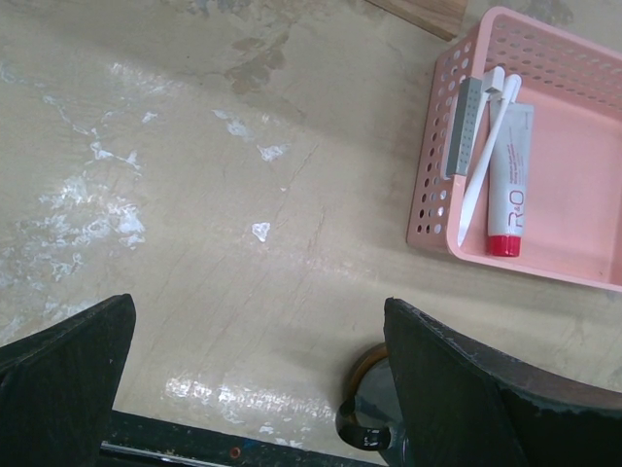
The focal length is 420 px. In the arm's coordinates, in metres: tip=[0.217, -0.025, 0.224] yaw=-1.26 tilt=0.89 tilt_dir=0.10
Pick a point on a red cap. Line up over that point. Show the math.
Red cap: at (503, 243)
Going straight down, the gripper lands at: (204, 270)
Offset right in the image: about 0.285 m
Offset up in the image: about 0.024 m
Image right, in the arm's axes = (cos(yaw), sin(yaw)) = (cos(-1.26), sin(-1.26)) = (0.306, -0.952)
Image up, in the arm's axes = (-sin(yaw), cos(yaw)) = (0.952, 0.306)
Move = offset right * image right + offset up * image up = 0.285 * (0.306, -0.952) + 0.024 * (0.952, 0.306) = (0.110, -0.264) m
Target = tip + move = (0.217, -0.025) + (0.110, -0.264) = (0.327, -0.289) m
Distance to move = sqrt(0.110^2 + (-0.264)^2) = 0.286 m
Lined up already (within 0.02 m)? 0.286 >= 0.02, so no
